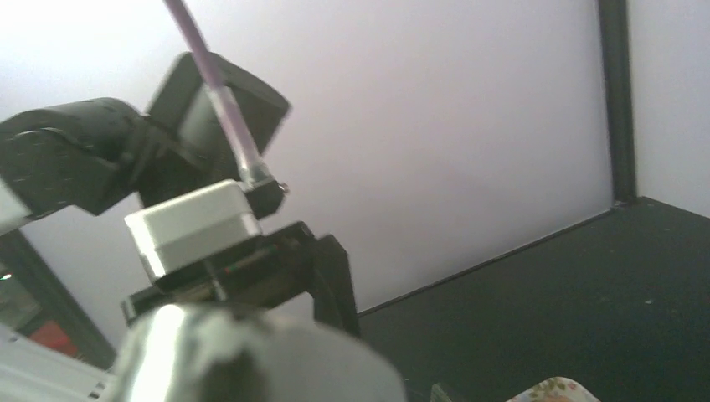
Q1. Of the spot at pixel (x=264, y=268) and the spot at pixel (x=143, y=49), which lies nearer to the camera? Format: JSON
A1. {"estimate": "spot at pixel (x=264, y=268)"}

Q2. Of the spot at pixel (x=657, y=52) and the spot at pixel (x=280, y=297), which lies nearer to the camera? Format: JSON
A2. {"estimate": "spot at pixel (x=280, y=297)"}

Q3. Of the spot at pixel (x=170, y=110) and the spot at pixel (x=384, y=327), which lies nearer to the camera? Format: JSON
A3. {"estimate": "spot at pixel (x=170, y=110)"}

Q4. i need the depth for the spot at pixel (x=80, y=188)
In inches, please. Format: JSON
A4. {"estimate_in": 8.3}

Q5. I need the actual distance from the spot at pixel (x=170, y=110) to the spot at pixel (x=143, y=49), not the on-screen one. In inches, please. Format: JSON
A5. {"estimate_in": 15.3}

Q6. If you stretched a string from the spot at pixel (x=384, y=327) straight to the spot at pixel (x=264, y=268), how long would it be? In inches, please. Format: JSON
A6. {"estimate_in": 17.6}

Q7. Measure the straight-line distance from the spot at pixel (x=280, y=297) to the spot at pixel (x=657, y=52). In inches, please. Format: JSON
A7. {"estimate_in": 26.8}

